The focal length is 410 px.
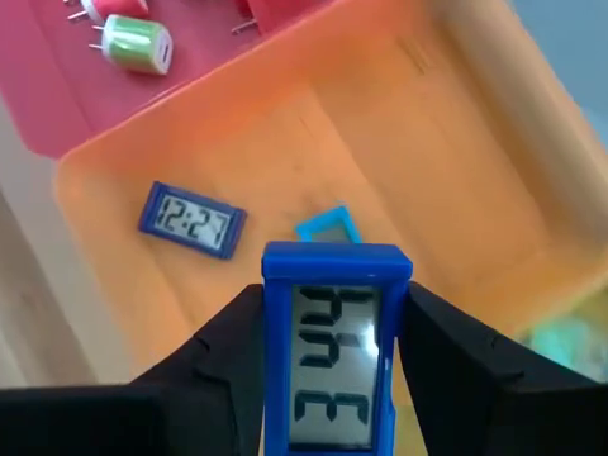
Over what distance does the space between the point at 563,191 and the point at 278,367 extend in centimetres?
22.8

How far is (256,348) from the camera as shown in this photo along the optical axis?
0.078 m

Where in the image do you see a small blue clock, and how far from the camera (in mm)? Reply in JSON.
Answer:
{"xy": [337, 348], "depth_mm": 95}

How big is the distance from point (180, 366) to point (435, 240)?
225mm

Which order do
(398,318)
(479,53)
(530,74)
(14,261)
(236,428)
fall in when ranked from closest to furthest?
(236,428), (398,318), (530,74), (479,53), (14,261)

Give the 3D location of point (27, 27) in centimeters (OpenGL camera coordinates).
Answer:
(-19.6, 14.2, -28.5)

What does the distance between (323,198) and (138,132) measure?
0.118 m

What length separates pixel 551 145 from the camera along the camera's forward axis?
23.7 centimetres

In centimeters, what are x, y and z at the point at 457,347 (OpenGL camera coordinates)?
(2.6, -2.0, -7.0)

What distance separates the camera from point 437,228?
264 millimetres

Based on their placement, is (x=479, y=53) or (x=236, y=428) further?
(x=479, y=53)

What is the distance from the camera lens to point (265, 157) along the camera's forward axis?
0.275 metres

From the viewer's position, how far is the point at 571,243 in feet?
0.819

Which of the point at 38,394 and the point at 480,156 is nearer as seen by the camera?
the point at 38,394

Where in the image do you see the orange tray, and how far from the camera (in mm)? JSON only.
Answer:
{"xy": [481, 217], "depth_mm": 262}

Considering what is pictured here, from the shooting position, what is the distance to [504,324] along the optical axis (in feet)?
0.711

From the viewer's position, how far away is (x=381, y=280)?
0.092 m

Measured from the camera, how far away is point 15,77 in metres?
0.240

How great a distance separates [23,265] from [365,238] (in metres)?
0.236
